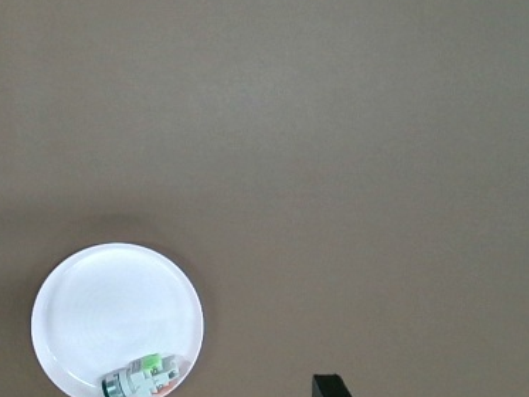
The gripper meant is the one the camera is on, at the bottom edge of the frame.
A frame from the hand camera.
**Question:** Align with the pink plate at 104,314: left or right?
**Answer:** left

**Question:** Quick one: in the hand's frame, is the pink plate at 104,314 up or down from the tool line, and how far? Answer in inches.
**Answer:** down 5.0 inches

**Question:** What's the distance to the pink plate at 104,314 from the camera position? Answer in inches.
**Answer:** 23.6 inches

